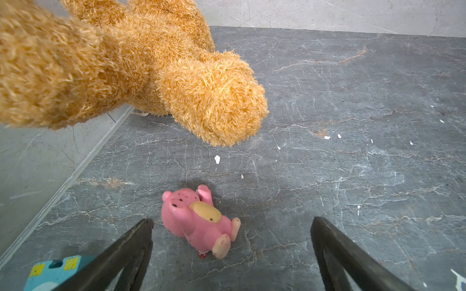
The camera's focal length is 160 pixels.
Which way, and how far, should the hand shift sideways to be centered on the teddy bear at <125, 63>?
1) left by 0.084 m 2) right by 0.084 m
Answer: 1
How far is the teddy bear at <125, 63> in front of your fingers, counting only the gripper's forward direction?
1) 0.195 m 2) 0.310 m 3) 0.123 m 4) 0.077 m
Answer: 4
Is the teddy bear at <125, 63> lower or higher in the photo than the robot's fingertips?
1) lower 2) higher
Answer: 2
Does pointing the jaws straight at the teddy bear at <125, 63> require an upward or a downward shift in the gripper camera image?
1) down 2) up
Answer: 2
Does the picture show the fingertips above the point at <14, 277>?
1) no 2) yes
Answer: 2
